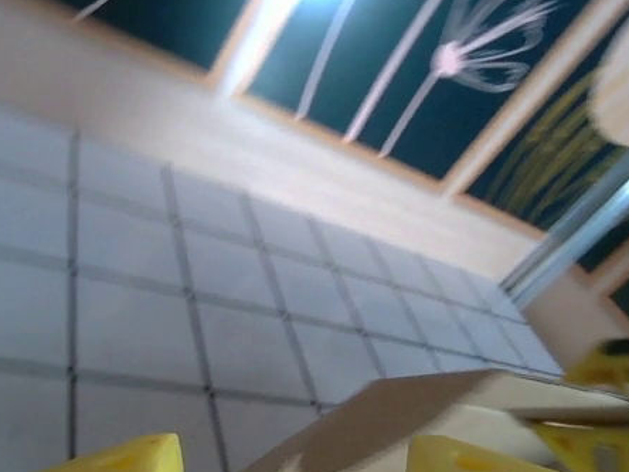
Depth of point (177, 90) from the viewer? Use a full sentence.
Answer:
The image puts point (177, 90) at a depth of 22.2 inches.
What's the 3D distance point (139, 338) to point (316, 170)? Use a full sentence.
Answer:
Point (139, 338) and point (316, 170) sit about 13.6 inches from each other.
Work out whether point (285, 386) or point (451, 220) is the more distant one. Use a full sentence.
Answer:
Seen from the camera, of point (285, 386) and point (451, 220) the further one is point (451, 220).
